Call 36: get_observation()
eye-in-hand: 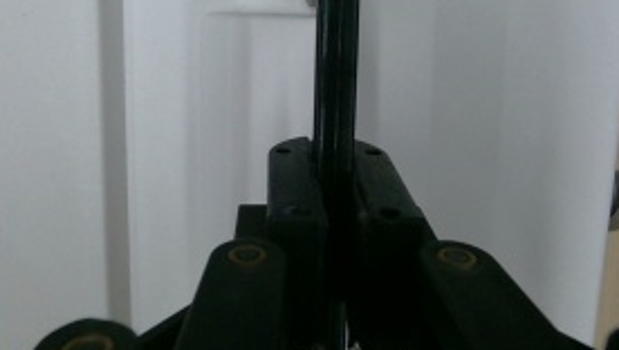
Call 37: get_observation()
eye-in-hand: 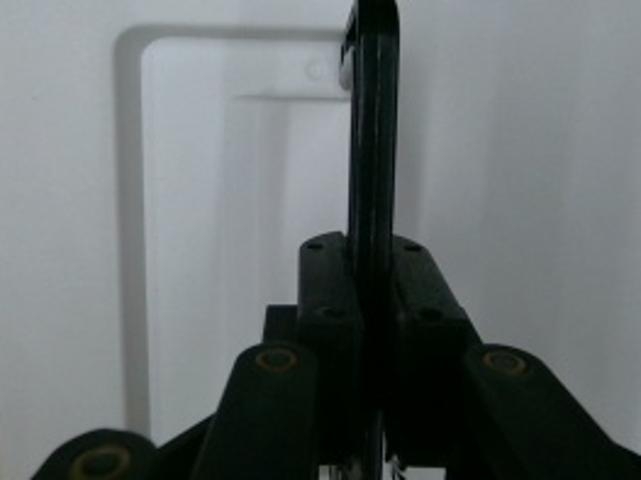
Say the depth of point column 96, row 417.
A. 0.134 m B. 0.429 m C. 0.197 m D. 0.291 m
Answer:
D
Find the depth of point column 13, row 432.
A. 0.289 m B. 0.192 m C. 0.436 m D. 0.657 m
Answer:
A
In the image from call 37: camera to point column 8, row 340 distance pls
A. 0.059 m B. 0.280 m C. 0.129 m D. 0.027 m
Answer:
B
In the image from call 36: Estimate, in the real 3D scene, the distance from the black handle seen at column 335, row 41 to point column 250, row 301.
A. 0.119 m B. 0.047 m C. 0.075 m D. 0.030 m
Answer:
B
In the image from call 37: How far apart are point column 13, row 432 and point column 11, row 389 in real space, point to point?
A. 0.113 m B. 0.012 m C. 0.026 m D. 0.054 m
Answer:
C
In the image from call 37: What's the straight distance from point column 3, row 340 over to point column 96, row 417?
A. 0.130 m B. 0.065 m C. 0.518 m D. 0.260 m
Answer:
B
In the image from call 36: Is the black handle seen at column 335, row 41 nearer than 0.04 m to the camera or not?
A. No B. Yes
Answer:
A
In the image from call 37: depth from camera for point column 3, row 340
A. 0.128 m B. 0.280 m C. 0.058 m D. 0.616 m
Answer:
B
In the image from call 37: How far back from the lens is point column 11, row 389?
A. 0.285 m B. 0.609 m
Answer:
A
